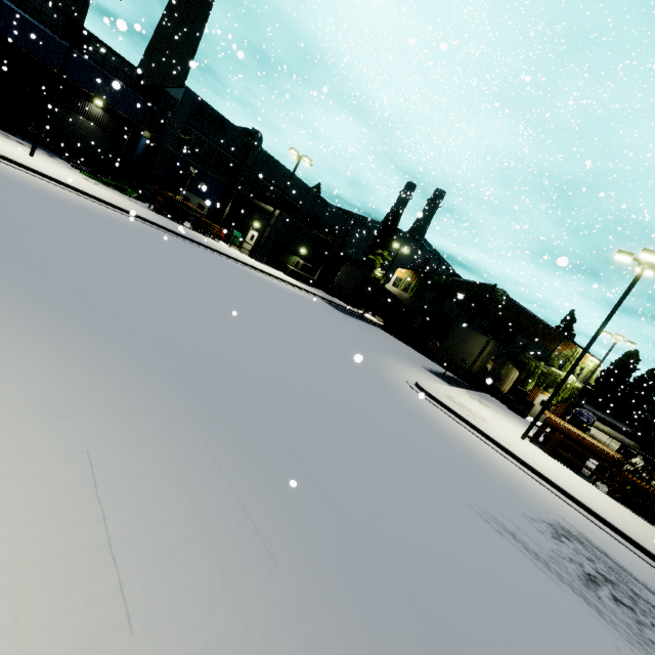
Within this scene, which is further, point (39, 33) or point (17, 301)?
point (39, 33)

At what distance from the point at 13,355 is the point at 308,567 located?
4446 mm

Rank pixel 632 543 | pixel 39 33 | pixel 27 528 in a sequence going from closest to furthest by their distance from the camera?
pixel 27 528 < pixel 632 543 < pixel 39 33

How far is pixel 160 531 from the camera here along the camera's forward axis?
307 cm

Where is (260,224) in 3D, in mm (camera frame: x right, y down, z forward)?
(-6349, -9741, 31016)

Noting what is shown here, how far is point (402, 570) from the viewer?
4219mm

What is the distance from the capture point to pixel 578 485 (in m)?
13.1

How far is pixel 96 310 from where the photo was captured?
21.1 ft

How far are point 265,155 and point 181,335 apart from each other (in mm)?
32566

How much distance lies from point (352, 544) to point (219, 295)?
1029cm

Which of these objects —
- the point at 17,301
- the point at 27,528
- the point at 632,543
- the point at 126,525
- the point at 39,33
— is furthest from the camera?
the point at 39,33

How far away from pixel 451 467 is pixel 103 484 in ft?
25.9

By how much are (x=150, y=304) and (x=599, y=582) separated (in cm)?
1172

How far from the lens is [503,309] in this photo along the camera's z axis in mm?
35688

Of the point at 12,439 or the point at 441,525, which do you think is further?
the point at 441,525

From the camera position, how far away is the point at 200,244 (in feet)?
71.3

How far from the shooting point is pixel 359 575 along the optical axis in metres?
3.80

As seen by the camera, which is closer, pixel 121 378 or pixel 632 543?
pixel 121 378

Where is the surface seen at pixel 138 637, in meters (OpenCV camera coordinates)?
(-1.33, 2.19, 2.31)

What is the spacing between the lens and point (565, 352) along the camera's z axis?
3150 cm

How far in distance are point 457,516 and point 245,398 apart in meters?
4.67

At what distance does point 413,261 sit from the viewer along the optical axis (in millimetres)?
61250

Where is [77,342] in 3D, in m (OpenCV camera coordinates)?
(-3.91, 0.23, 5.12)
